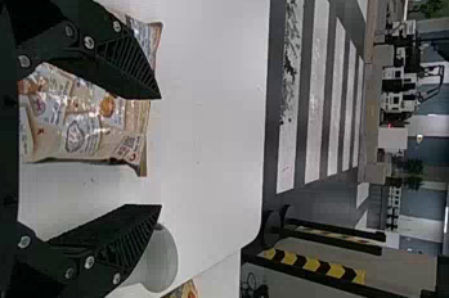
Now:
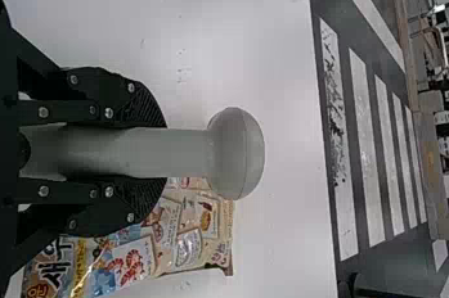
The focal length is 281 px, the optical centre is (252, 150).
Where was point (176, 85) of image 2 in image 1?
out of view
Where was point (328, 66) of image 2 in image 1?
out of view
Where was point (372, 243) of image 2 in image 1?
[307, 180]
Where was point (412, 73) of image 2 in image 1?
[372, 24]
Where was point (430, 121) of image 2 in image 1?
[378, 75]
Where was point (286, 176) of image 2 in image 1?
[220, 89]
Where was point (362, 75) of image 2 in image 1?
[324, 15]
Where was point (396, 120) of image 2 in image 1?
[349, 69]
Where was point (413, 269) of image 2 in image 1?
[338, 205]
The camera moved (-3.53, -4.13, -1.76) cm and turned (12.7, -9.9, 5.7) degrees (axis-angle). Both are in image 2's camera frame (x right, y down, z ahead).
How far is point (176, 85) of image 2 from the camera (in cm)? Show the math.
In image 1: out of view, so can't triangulate
Estimated depth ≈ 34.6 cm
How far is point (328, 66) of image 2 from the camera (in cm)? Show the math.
In image 1: out of view, so can't triangulate
Estimated depth ≈ 269.7 cm
